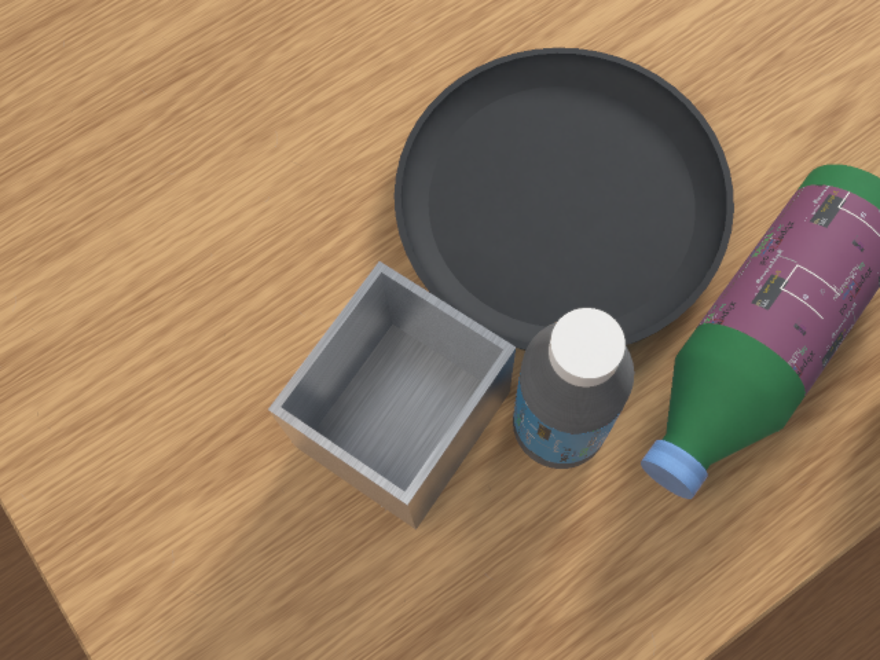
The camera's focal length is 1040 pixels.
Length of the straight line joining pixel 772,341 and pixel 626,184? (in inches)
5.5

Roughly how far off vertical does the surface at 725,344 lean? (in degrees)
61

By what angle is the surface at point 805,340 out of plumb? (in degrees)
63

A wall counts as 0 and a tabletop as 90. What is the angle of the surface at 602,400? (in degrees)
24

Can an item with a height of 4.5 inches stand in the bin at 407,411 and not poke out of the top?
No

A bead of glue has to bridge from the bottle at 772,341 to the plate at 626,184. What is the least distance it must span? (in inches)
0.4

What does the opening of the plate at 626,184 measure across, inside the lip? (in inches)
7.1

